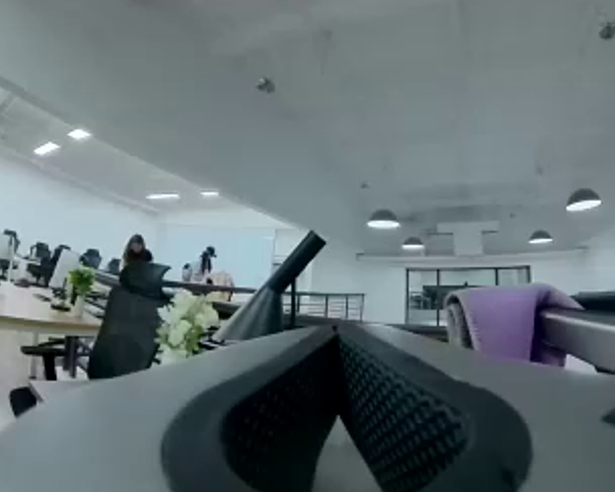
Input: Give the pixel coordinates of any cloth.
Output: (510, 320)
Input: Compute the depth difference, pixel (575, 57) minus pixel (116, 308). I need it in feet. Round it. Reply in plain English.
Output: Approximately 2 ft.
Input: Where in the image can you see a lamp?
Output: (290, 264)
